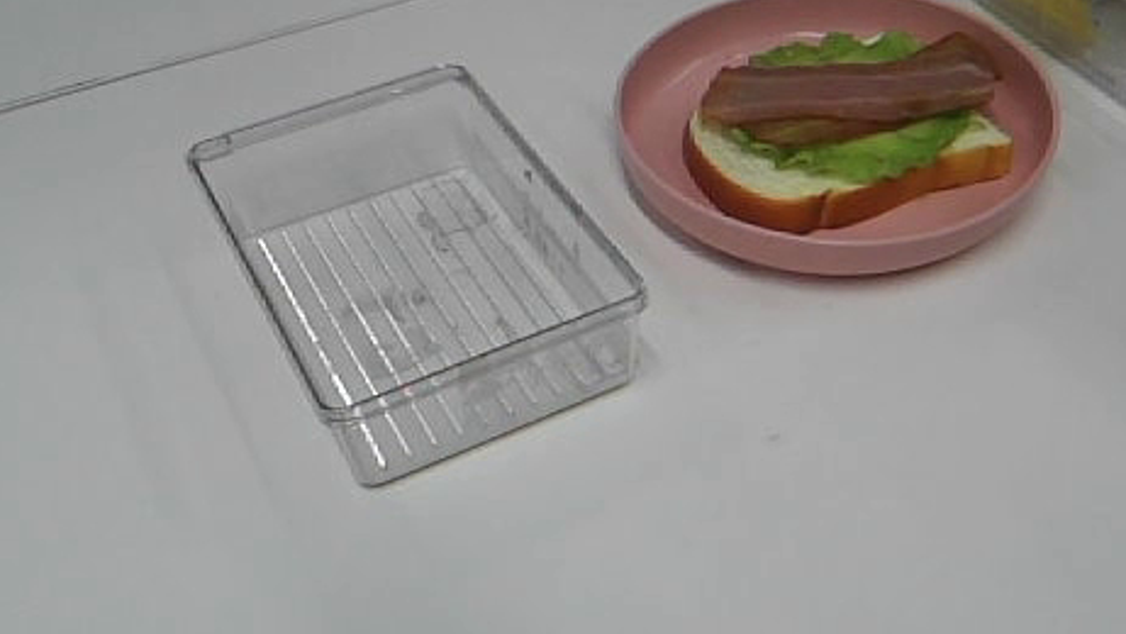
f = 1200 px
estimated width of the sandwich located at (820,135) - 145 millimeters.
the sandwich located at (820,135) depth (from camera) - 553 millimeters.
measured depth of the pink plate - 617 millimeters.
